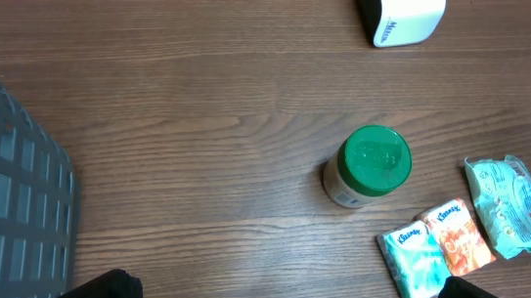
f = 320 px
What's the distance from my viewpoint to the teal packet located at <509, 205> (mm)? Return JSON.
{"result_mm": 360}
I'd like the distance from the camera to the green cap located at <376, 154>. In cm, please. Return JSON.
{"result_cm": 29.2}
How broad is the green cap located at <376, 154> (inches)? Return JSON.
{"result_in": 2.7}
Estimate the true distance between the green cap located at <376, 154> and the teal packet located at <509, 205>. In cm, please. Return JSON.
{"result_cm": 19.4}
